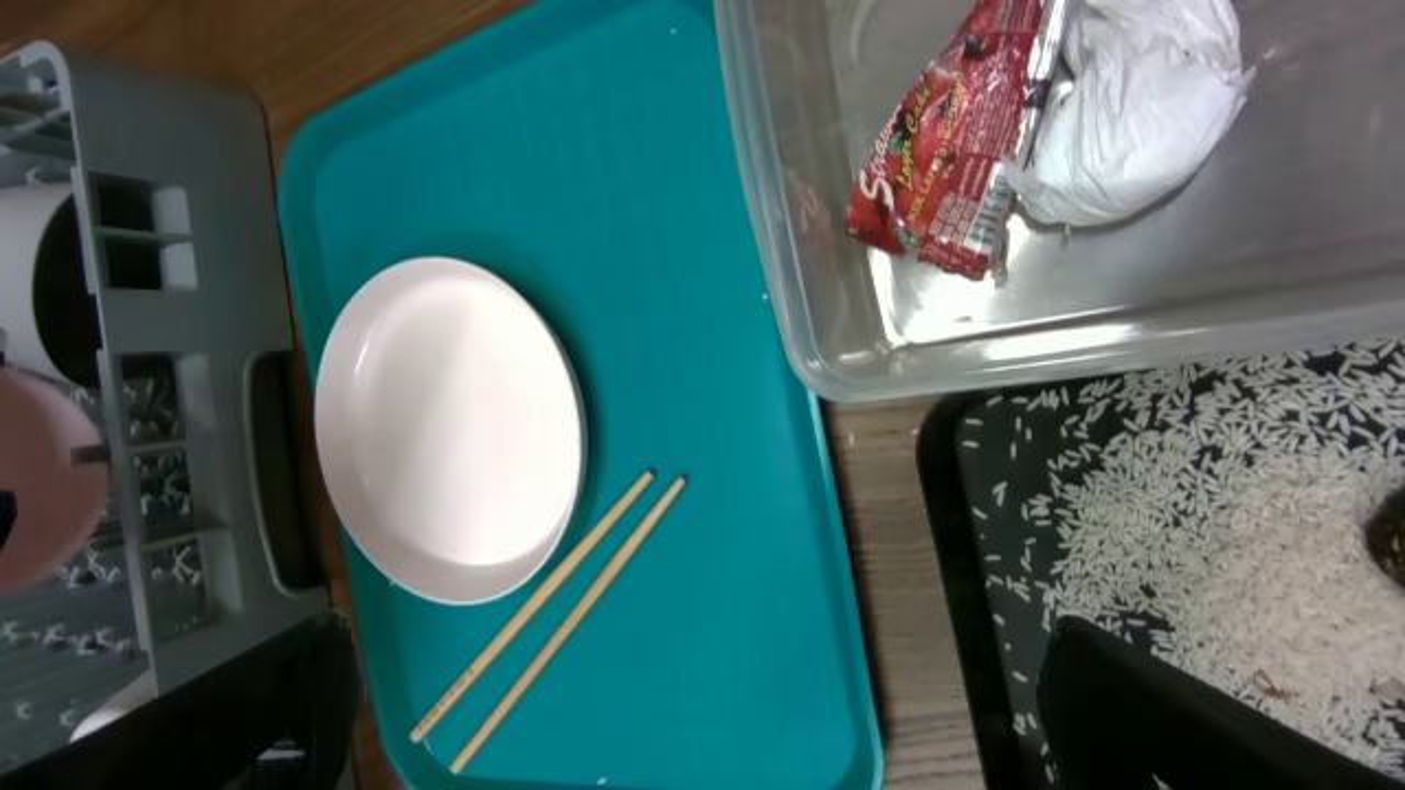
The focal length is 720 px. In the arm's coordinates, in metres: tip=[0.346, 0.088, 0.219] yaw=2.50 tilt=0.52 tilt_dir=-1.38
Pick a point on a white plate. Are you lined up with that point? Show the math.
White plate: at (451, 424)
Spot straight below the gripper: (906, 431)
Gap right in the picture ≈ -0.249 m
Gap up in the picture ≈ -0.010 m
Picture right, in the arm's axes = (cos(yaw), sin(yaw)) = (cos(2.50), sin(2.50)) = (-0.801, 0.598)
Picture up, in the arm's axes = (-sin(yaw), cos(yaw)) = (-0.598, -0.801)
Move = gap right × picture right + gap up × picture up = -0.249 × (-0.801, 0.598) + (-0.010) × (-0.598, -0.801) = (0.205, -0.141) m
Target = tip + move = (0.346, 0.088) + (0.205, -0.141) = (0.551, -0.053) m
Length of the move = √(0.205² + (-0.141)²) = 0.249 m
Lined up (within 0.02 m)? 0.249 ≥ 0.02, so no
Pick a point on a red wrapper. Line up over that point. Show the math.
Red wrapper: at (929, 200)
Spot straight below the gripper: (906, 431)
Gap right in the picture ≈ 0.009 m
Gap up in the picture ≈ 0.093 m
Picture right, in the arm's axes = (cos(yaw), sin(yaw)) = (cos(2.50), sin(2.50)) = (-0.801, 0.598)
Picture up, in the arm's axes = (-sin(yaw), cos(yaw)) = (-0.598, -0.801)
Move = gap right × picture right + gap up × picture up = 0.009 × (-0.801, 0.598) + 0.093 × (-0.598, -0.801) = (-0.063, -0.069) m
Target = tip + move = (0.346, 0.088) + (-0.063, -0.069) = (0.283, 0.019) m
Length of the move = √((-0.063)² + (-0.069)²) = 0.093 m
Lined up before the move (within 0.02 m)? 0.093 ≥ 0.02, so no
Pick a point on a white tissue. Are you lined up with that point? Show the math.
White tissue: at (1133, 130)
Spot straight below the gripper: (906, 431)
Gap right in the picture ≈ 0.073 m
Gap up in the picture ≈ 0.108 m
Picture right, in the arm's axes = (cos(yaw), sin(yaw)) = (cos(2.50), sin(2.50)) = (-0.801, 0.598)
Picture up, in the arm's axes = (-sin(yaw), cos(yaw)) = (-0.598, -0.801)
Move = gap right × picture right + gap up × picture up = 0.073 × (-0.801, 0.598) + 0.108 × (-0.598, -0.801) = (-0.123, -0.043) m
Target = tip + move = (0.346, 0.088) + (-0.123, -0.043) = (0.223, 0.045) m
Length of the move = √((-0.123)² + (-0.043)²) = 0.130 m
Lined up (within 0.02 m)? 0.130 ≥ 0.02, so no
